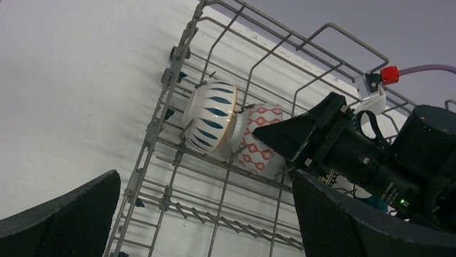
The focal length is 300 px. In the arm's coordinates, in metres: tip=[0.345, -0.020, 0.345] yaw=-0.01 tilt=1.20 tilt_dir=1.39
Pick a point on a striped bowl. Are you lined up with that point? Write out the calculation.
Striped bowl: pixel (211, 104)
Where the gripper would land if lowered straight down: (118, 222)
Error right in the picture: about 0.085 m
Error up in the picture: about 0.144 m
Picture right, in the arm's axes = (cos(yaw), sin(yaw)) = (cos(-0.01), sin(-0.01)) = (1.000, -0.010)
Picture up, in the arm's axes = (-sin(yaw), cos(yaw)) = (0.010, 1.000)
Move = error right * picture right + error up * picture up = 0.085 * (1.000, -0.010) + 0.144 * (0.010, 1.000) = (0.086, 0.143) m
Goal = tip + move = (0.345, -0.020) + (0.086, 0.143) = (0.431, 0.123) m
Distance to move = sqrt(0.086^2 + 0.143^2) = 0.167 m
Lined up (within 0.02 m)? 0.167 >= 0.02, so no
